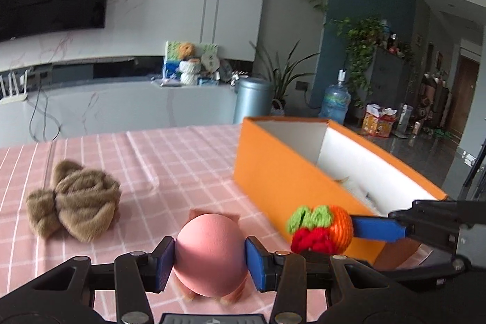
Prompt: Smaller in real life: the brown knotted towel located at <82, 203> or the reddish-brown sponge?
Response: reddish-brown sponge

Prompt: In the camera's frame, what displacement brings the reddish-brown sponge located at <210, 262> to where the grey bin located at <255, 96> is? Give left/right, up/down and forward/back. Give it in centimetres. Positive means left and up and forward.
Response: (-27.2, 57.4, 146.5)

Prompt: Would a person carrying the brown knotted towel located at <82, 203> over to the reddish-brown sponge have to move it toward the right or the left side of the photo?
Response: right

